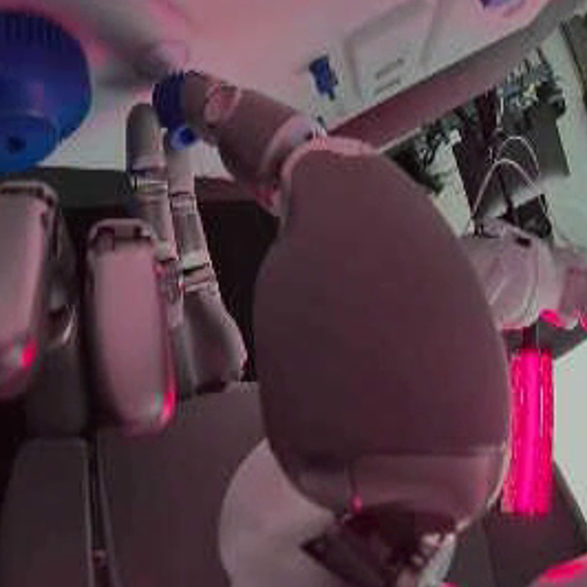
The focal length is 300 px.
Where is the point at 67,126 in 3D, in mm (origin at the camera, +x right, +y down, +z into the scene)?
(-79, -44, 77)

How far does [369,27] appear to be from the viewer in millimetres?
138

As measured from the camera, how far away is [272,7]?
0.313 feet

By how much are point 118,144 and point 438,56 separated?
27.6 cm

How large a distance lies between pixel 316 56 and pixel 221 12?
8.2cm

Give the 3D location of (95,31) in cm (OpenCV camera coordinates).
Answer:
(-6.5, -6.7, 6.7)

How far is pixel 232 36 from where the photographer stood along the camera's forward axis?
0.104 m

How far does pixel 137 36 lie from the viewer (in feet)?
0.258

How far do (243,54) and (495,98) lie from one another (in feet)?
2.886

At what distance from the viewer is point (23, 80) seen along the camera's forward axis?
1.98 inches

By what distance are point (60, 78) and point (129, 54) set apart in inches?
1.32

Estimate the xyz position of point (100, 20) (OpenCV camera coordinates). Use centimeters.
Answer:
(-6.1, -6.8, 6.4)

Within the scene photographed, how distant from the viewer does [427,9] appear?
13.8 centimetres

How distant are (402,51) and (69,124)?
0.211 meters

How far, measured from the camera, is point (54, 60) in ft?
0.182

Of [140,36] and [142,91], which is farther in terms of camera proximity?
[142,91]

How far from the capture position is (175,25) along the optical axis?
83 mm

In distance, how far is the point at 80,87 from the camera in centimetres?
6.9

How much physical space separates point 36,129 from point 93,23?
1.34 inches

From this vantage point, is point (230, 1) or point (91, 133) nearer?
point (230, 1)
